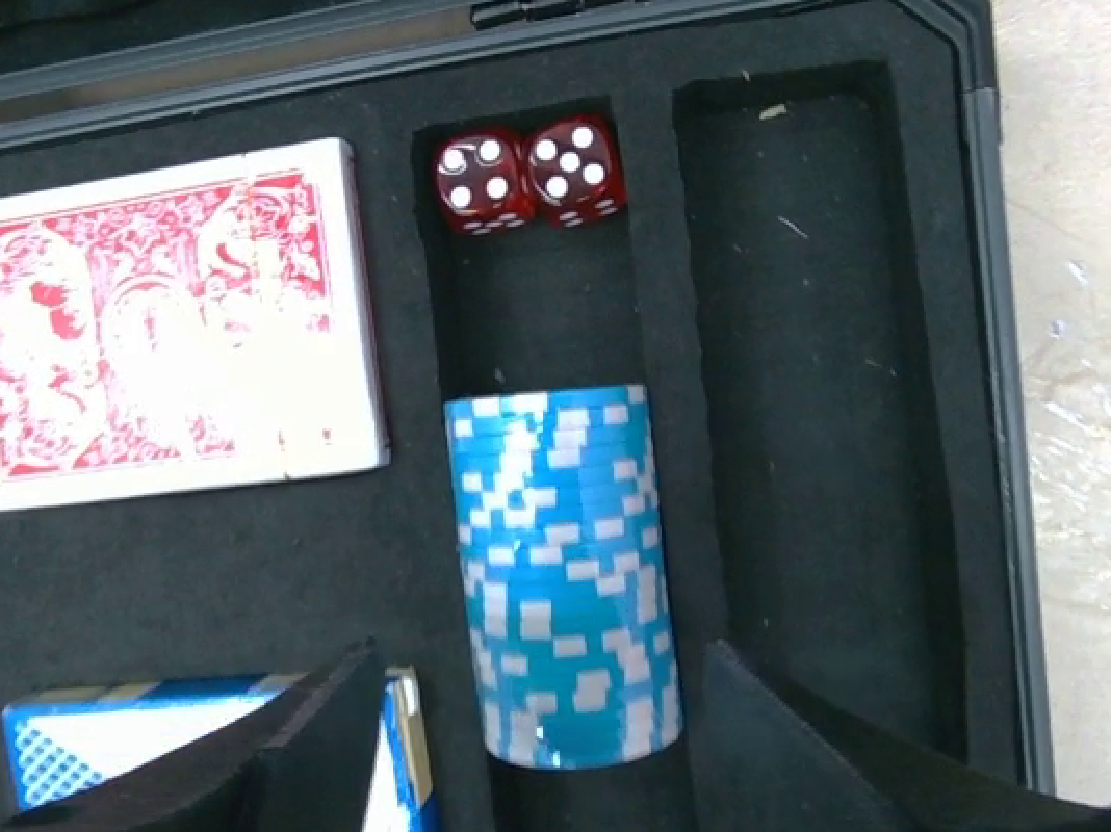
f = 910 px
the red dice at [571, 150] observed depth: 177mm
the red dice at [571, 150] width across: 18mm
